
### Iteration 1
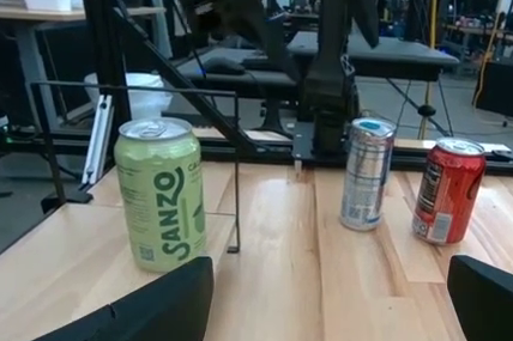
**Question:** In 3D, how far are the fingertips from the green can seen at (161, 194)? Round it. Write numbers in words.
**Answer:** Twenty-three centimetres

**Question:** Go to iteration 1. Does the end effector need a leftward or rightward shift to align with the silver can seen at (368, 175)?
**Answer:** Right


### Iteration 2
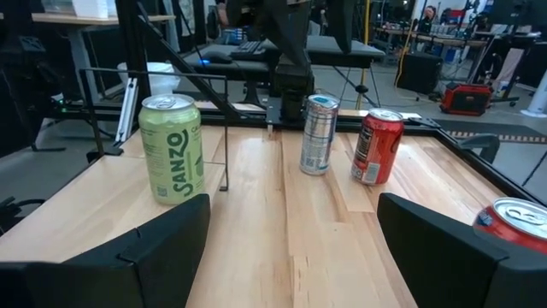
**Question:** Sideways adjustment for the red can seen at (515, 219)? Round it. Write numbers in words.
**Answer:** Nineteen centimetres to the right


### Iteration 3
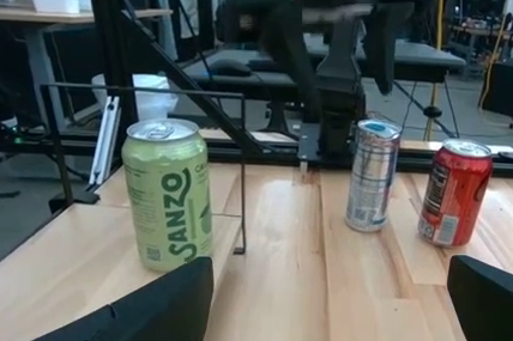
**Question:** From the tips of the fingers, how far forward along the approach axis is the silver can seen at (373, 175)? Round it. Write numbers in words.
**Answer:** Thirty-five centimetres

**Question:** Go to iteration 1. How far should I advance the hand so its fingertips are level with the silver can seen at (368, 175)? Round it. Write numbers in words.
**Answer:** Thirty-five centimetres


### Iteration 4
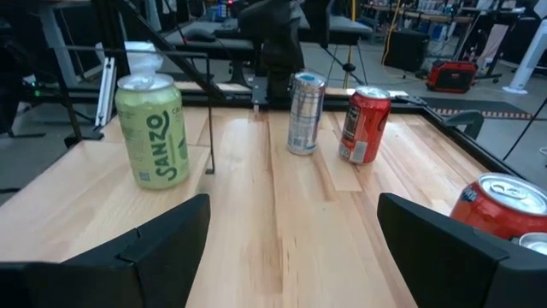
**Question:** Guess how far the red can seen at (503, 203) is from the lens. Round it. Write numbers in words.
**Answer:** Twenty-two centimetres

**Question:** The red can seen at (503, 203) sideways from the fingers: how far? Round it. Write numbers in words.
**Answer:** Eighteen centimetres to the right


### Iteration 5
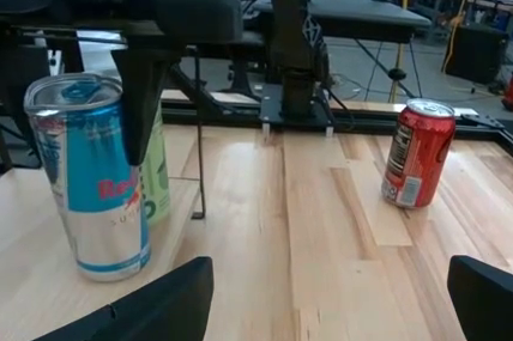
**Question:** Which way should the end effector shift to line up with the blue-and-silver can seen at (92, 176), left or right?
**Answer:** Left


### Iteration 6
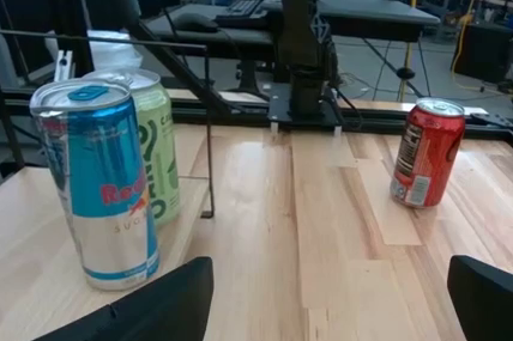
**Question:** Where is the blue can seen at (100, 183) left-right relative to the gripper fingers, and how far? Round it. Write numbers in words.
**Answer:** Thirteen centimetres to the left

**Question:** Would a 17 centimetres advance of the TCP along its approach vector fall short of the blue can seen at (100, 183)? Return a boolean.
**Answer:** False

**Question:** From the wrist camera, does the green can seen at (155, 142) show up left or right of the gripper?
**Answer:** Left

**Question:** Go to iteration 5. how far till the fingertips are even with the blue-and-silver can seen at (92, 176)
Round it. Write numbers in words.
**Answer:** Twelve centimetres

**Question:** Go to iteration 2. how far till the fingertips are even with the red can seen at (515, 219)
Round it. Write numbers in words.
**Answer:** Ten centimetres

